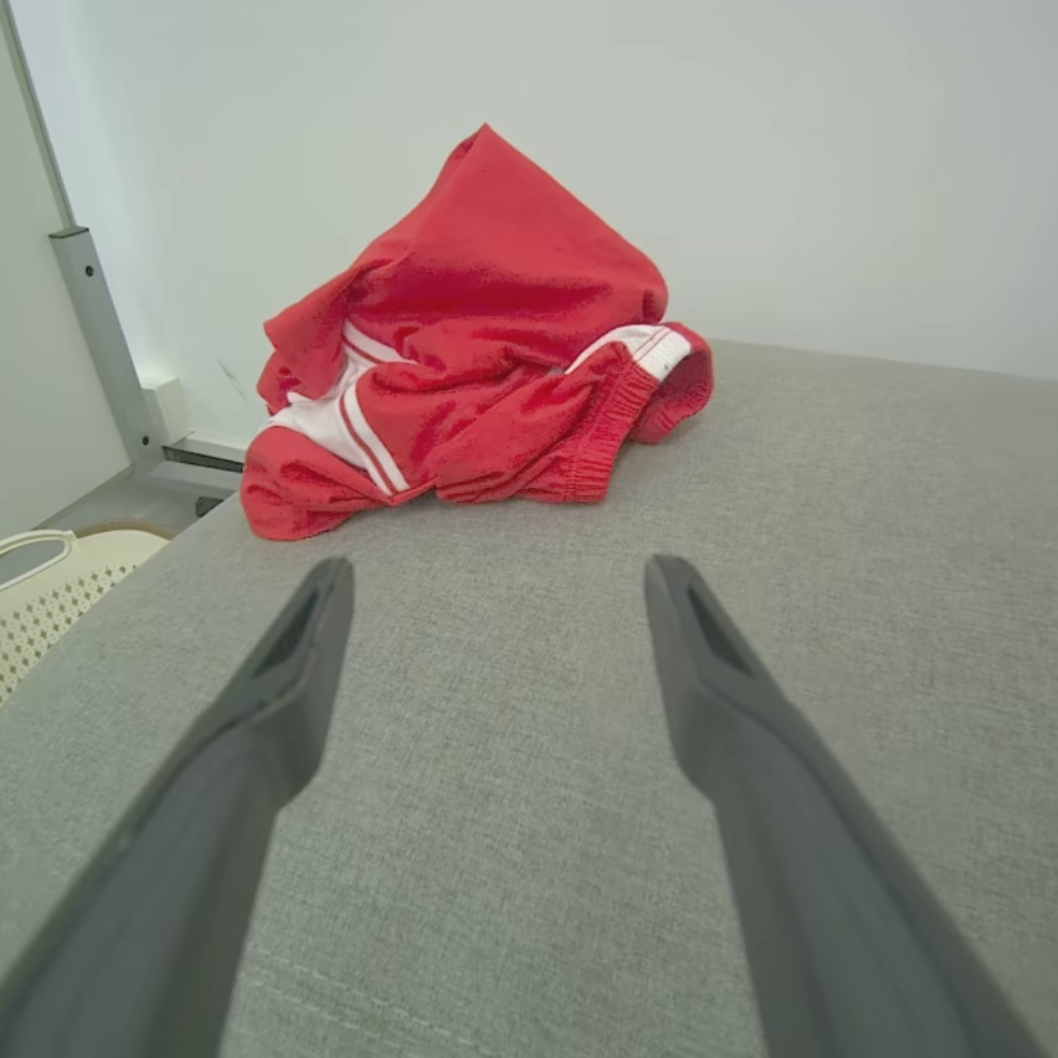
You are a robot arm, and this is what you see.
Please, the length of the garment?
[A] 0.341 meters
[B] 0.226 meters
=> [B]
Is the garment small enough across to fit a 0.07 meters opening?
[A] No
[B] Yes
=> [A]
distance camera the garment
[A] 1.462 meters
[B] 0.696 meters
[C] 0.332 meters
[D] 0.158 meters
=> [C]
